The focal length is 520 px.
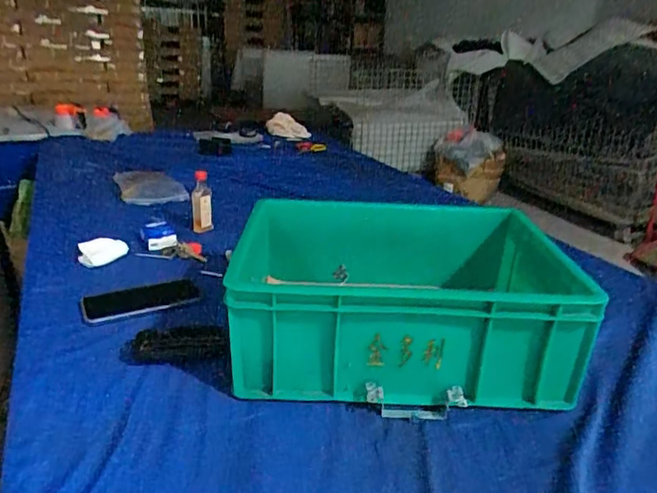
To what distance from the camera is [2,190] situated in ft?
4.729

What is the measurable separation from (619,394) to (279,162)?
119.6cm

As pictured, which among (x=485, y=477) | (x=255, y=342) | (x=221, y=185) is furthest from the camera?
(x=221, y=185)

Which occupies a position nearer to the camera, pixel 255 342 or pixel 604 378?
pixel 255 342

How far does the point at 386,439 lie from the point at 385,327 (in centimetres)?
11.6

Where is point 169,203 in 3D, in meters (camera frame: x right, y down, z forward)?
(-0.359, -0.097, 1.162)

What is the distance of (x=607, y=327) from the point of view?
742mm

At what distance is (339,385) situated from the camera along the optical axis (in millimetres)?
574

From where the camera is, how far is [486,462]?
51.5 centimetres

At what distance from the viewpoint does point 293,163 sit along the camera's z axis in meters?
1.609

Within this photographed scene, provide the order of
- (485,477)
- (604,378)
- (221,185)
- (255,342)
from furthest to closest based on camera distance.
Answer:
(221,185) > (604,378) > (255,342) > (485,477)

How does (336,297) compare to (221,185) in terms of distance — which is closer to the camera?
(336,297)

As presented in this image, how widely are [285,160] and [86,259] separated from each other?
0.880m

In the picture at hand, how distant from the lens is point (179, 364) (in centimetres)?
62.4

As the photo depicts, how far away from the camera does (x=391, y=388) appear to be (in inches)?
22.69

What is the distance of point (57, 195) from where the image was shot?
4.262 feet

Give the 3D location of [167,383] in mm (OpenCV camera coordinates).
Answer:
(-186, 158, 594)

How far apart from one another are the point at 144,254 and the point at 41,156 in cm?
69.9

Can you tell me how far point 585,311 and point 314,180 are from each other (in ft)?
3.861

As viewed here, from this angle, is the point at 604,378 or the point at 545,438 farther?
the point at 604,378

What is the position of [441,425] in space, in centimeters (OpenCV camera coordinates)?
(12.2, 19.4, 56.0)

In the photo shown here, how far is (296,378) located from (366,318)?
4.24 inches

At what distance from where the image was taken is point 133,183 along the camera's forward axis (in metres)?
1.150
